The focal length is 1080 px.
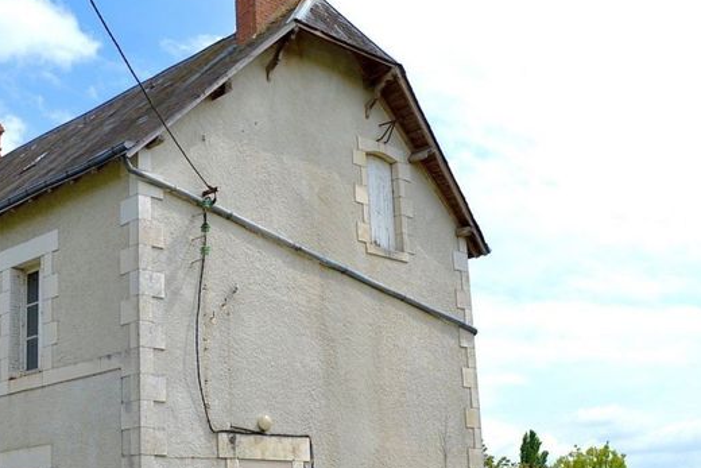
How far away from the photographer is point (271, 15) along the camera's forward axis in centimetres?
1376

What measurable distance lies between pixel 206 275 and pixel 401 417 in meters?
3.33

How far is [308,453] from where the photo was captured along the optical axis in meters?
11.5

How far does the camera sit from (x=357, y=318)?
12.8 meters

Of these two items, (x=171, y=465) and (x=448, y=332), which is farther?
(x=448, y=332)

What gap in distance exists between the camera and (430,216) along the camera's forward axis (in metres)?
14.7

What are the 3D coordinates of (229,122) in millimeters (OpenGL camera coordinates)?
(-1351, 1249, -12062)

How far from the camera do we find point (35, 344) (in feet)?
40.1

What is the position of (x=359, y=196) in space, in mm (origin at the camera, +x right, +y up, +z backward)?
(101, 466, -13510)

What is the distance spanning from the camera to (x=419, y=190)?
1462cm

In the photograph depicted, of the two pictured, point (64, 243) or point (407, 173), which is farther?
point (407, 173)

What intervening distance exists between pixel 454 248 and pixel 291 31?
4006 millimetres

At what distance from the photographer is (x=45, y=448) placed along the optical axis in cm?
1118

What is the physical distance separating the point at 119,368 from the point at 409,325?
4.37 metres

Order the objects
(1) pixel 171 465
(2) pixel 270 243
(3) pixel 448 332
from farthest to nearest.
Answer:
(3) pixel 448 332, (2) pixel 270 243, (1) pixel 171 465

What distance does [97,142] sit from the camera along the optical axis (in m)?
12.9

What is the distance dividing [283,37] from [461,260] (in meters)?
4.28

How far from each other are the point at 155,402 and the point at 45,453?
1.82 meters

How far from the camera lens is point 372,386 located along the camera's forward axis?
41.8 feet

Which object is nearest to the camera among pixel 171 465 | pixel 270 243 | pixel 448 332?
pixel 171 465

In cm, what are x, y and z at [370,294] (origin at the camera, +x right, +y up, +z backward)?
(23, -74, -1315)

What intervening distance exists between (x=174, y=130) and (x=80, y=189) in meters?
1.27

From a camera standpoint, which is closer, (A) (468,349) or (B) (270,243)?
(B) (270,243)
